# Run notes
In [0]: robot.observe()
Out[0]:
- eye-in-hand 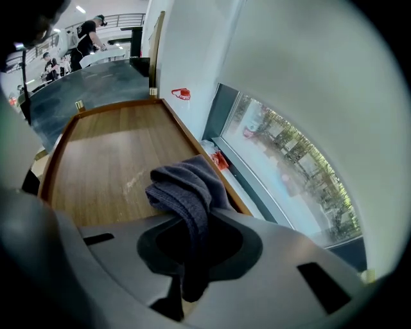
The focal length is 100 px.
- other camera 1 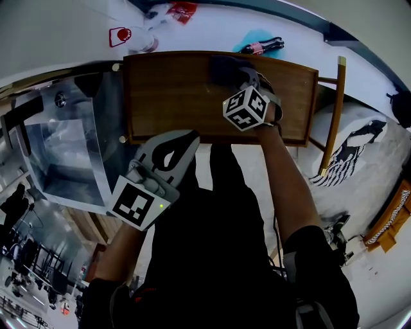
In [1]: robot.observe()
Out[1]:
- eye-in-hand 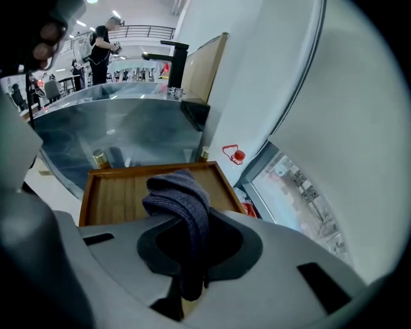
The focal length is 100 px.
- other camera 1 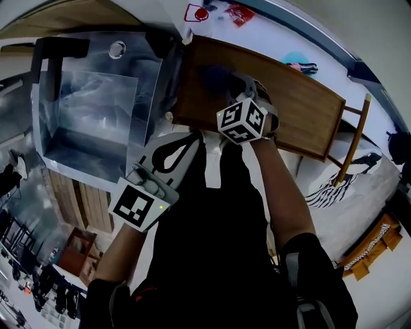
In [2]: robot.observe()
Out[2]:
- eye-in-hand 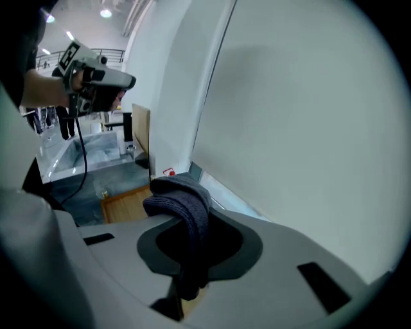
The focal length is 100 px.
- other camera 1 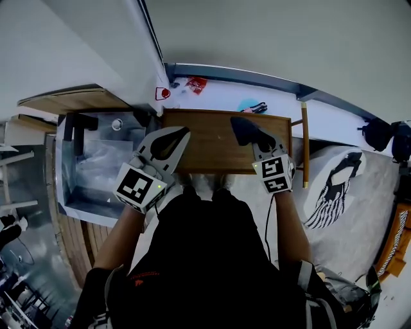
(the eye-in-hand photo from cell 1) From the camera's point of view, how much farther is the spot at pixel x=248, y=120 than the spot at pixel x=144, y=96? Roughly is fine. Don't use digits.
Eleven centimetres
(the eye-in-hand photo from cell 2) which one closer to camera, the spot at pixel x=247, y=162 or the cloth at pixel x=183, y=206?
The cloth at pixel x=183, y=206
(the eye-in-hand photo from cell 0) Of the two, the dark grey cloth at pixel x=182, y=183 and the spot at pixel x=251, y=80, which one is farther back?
The spot at pixel x=251, y=80
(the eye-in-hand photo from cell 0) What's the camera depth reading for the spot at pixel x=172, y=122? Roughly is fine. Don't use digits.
Twenty-two centimetres
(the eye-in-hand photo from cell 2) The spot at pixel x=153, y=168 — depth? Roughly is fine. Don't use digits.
Forty-seven centimetres
